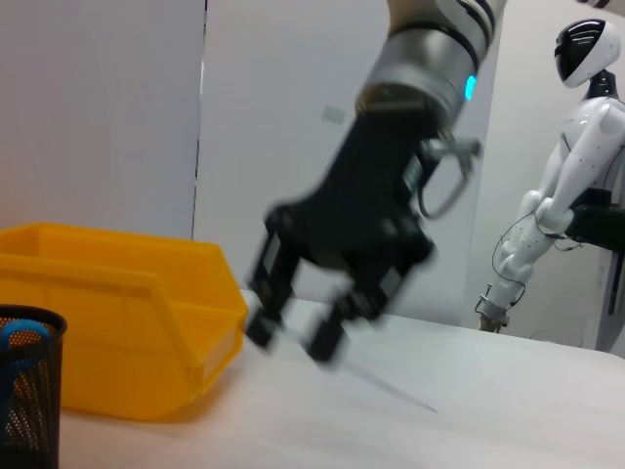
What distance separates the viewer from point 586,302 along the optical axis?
8.044ft

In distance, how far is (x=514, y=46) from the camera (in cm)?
236.5

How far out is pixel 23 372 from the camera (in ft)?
1.053

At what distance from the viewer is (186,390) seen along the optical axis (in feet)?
1.449

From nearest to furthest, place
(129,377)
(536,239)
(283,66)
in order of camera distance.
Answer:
1. (129,377)
2. (283,66)
3. (536,239)

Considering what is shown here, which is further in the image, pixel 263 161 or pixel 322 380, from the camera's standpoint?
pixel 263 161

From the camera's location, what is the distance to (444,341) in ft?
2.388

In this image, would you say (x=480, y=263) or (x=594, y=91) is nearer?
(x=594, y=91)

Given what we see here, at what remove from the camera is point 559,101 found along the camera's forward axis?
2.364 metres

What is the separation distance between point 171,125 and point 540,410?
0.557m

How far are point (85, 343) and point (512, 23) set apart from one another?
2.330m

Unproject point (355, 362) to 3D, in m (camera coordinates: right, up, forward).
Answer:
(0.052, -0.133, 0.626)

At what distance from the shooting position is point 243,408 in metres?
0.499

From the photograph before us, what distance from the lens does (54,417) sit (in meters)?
0.349

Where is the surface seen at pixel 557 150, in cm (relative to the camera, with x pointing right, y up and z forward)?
(87.7, 30.1, 209.8)

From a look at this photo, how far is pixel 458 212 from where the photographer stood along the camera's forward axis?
0.806 meters

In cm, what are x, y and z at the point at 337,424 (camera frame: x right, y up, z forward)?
(2.6, -15.3, 48.7)

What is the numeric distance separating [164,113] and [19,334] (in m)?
0.468

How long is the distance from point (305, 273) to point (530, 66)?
1.888 m

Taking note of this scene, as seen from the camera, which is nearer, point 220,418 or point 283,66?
point 220,418

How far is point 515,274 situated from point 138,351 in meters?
1.752

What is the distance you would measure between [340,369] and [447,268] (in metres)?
0.283

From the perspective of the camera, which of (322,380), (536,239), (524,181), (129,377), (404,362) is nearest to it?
(129,377)
